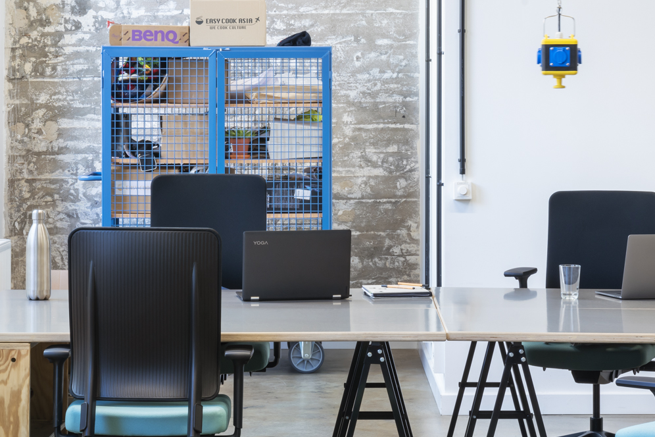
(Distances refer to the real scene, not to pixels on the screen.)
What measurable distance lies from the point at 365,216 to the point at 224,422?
13.2 ft

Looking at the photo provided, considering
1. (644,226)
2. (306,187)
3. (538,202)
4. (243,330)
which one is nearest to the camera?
(243,330)

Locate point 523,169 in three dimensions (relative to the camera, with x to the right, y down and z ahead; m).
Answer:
(0.96, -0.24, 5.78)

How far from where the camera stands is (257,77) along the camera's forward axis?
678cm

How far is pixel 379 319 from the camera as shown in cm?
375

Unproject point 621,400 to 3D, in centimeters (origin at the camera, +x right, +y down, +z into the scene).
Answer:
(145, 90, 584)

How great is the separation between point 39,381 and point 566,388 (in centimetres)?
287

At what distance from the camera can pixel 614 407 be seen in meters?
5.83

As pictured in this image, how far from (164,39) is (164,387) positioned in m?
3.78

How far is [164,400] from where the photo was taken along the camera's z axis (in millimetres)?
3315

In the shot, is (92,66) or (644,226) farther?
(92,66)

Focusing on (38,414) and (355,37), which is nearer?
(38,414)

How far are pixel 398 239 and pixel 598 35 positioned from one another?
2.11 metres

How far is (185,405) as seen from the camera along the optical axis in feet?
11.2

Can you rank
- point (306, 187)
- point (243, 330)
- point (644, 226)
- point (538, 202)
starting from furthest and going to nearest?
1. point (306, 187)
2. point (538, 202)
3. point (644, 226)
4. point (243, 330)

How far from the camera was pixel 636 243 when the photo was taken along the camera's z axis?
13.5ft

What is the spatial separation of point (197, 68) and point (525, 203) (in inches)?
83.0

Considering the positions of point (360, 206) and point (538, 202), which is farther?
point (360, 206)

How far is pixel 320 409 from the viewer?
5.89m

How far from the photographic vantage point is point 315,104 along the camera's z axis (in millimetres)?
6812

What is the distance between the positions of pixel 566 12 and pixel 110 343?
325cm

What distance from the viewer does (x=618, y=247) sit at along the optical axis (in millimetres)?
4892

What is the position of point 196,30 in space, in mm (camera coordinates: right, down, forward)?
(-743, -1062, 6704)
